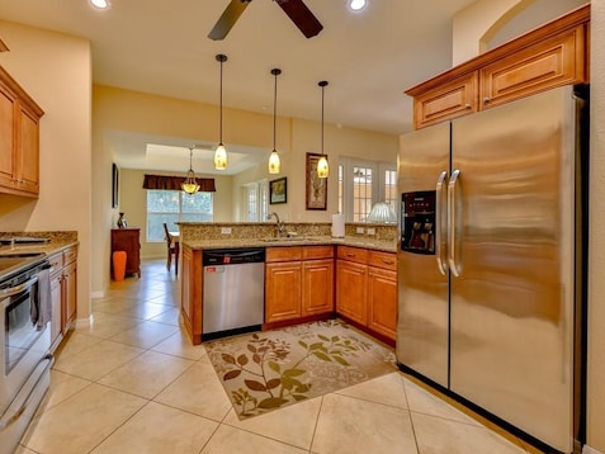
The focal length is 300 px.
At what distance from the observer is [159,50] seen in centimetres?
292

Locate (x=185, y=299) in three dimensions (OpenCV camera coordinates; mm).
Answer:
(-1232, 752, 3003)

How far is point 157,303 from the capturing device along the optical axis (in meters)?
3.79

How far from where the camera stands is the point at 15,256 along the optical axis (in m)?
1.71

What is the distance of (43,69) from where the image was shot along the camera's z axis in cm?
255

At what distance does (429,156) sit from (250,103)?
314 centimetres

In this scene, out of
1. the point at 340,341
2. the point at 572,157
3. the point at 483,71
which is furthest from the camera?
the point at 340,341

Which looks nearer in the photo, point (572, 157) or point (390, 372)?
point (572, 157)

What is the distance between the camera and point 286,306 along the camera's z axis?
316 centimetres

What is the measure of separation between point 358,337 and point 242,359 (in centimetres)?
117

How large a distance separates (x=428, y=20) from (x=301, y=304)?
2929mm

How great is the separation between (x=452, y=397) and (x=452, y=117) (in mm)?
1894

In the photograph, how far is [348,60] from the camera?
3.43 meters

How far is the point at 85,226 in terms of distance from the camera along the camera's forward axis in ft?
9.31

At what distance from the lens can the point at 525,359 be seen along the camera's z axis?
1.76 metres

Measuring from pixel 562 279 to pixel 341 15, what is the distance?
2.49m

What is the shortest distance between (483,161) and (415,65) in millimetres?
2299

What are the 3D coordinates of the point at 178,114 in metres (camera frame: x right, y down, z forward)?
(-1.85, -1.65, 4.15)

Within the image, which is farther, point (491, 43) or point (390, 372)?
point (491, 43)

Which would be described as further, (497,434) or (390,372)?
(390,372)

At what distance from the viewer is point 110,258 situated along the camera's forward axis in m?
5.03

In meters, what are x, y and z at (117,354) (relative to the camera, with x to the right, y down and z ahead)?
(-1.58, 1.07, 2.38)

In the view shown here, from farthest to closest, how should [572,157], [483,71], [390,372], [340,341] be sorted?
[340,341] > [390,372] > [483,71] > [572,157]
